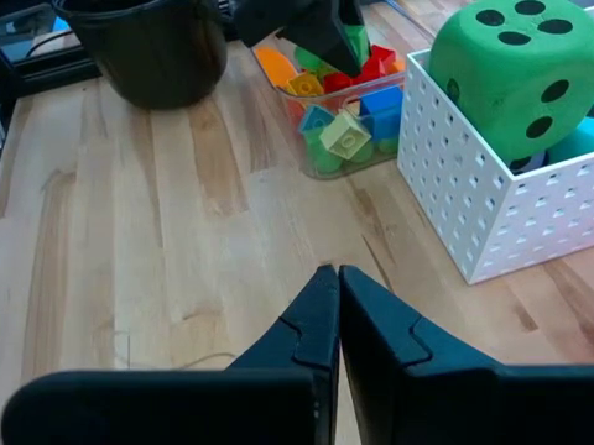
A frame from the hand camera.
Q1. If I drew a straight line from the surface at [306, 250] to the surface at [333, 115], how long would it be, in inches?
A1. 5.0 in

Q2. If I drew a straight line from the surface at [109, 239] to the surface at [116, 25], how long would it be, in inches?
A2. 8.3 in

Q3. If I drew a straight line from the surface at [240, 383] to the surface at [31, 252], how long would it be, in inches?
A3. 17.3 in

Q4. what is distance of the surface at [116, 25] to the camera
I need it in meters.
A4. Somewhere near 0.398 m.

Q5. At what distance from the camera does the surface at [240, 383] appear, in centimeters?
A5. Approximately 3.5 cm.

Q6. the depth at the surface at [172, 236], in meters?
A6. It's roughly 0.384 m from the lens.

